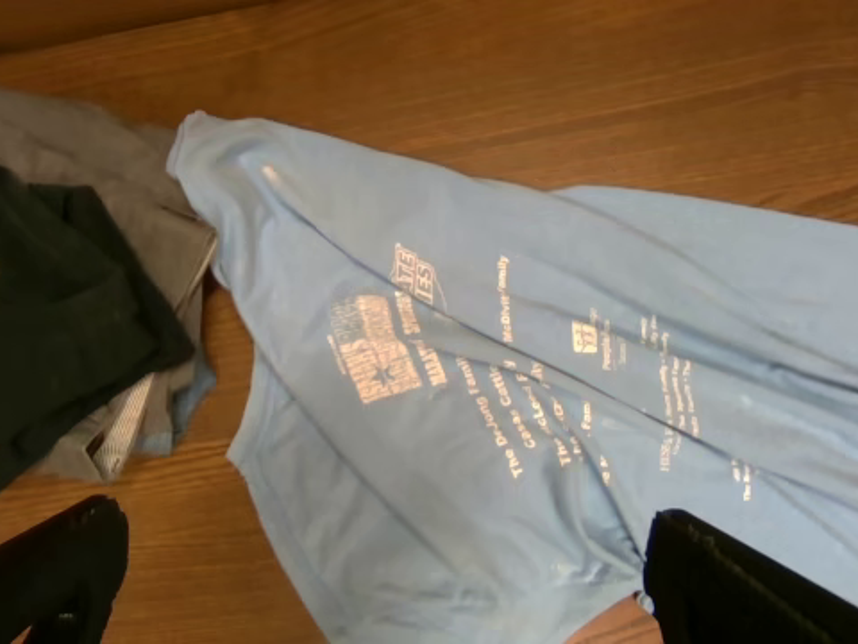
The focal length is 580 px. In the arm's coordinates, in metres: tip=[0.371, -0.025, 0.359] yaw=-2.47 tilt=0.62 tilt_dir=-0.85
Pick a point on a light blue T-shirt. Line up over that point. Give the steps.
Light blue T-shirt: pixel (580, 358)
Where the gripper would land: (403, 444)
Gap right in the picture: about 0.139 m
Gap up in the picture: about 0.067 m
Picture right, in the arm's axes = (cos(yaw), sin(yaw)) = (cos(-2.47), sin(-2.47)) = (-0.783, -0.622)
Picture up, in the arm's axes = (-sin(yaw), cos(yaw)) = (0.622, -0.783)
Move = gap right * picture right + gap up * picture up = 0.139 * (-0.783, -0.622) + 0.067 * (0.622, -0.783) = (-0.067, -0.139) m
New position = tip + move = (0.371, -0.025) + (-0.067, -0.139) = (0.304, -0.164) m
Distance to move = sqrt((-0.067)^2 + (-0.139)^2) = 0.154 m
Lined up to begin with (within 0.02 m)? 0.154 >= 0.02, so no
